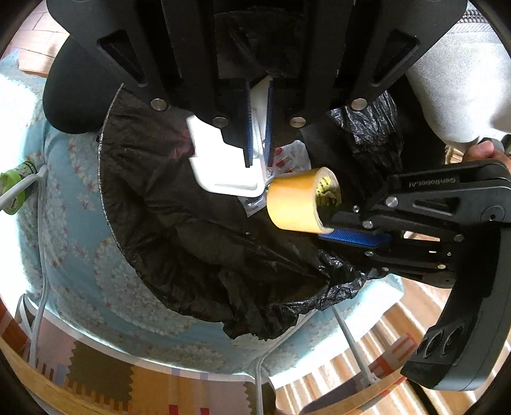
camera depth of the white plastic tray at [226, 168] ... 6 in
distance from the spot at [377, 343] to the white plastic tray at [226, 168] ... 46 in
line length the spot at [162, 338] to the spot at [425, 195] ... 17 in
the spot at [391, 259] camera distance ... 5 in
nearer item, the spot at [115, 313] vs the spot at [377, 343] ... the spot at [115, 313]
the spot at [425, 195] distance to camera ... 3 in
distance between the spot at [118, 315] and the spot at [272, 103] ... 15 in
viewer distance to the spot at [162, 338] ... 11 in
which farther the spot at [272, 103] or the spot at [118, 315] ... the spot at [118, 315]
